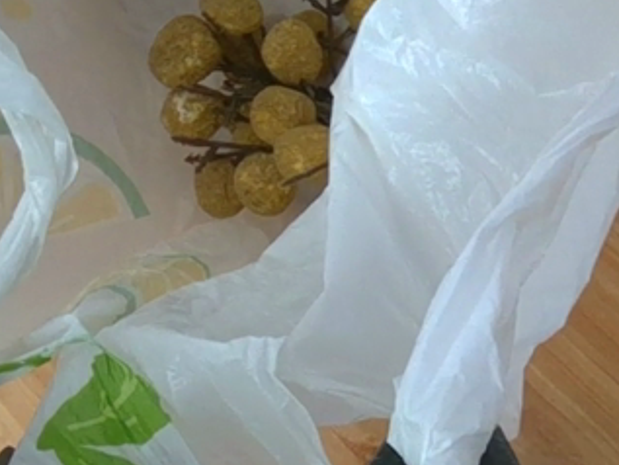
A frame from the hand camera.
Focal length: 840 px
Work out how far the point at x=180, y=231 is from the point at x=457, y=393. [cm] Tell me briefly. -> The point at x=457, y=393 lies at a distance from the point at x=180, y=231 of about 28.6 centimeters.
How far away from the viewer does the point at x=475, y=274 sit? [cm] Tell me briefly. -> The camera sees the point at x=475, y=274 at a depth of 11.9 centimeters.
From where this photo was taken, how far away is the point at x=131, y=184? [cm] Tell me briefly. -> Relative to the camera, the point at x=131, y=184 sits at a depth of 39.3 centimeters.
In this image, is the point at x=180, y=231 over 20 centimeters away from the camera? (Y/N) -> Y
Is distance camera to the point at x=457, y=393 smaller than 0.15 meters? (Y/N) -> Y
